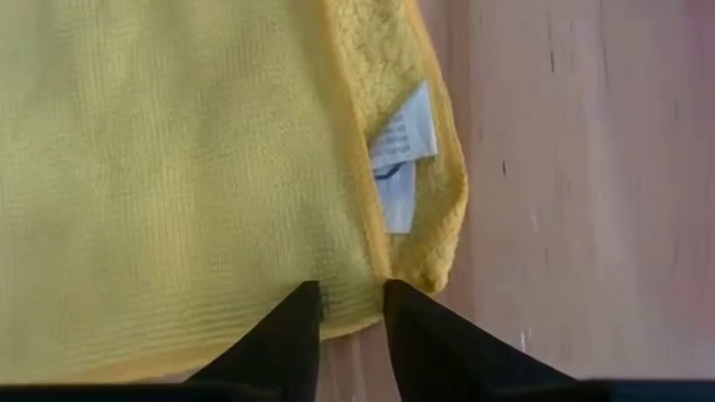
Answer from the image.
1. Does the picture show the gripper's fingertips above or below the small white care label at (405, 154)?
Below
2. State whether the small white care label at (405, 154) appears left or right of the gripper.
Right
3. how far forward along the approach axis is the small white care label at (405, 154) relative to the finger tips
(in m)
0.016 m
